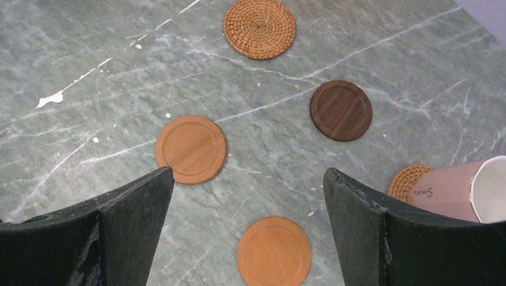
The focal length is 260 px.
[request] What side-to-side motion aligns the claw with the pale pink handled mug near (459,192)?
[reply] Right: 19.6 centimeters.
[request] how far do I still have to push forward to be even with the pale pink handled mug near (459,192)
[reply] 3.9 centimeters.
